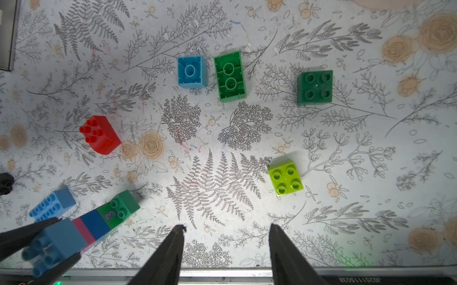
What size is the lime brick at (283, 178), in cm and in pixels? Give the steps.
Actual span ≈ 3.1 cm
Opposite edges: (272, 182), (298, 173)
Apparent span = √((298 - 272)² + (182 - 173)²) = 28 px
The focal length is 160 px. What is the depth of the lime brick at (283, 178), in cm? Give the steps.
Distance = focal length · actual span / apparent span = 160 · 3.1 / 28 = 17.7 cm
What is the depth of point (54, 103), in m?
0.265
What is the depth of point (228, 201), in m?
0.222
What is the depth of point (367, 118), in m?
0.184
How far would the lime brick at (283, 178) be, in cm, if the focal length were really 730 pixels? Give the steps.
Distance = focal length · actual span / apparent span = 730 · 3.1 / 28 = 80.8 cm
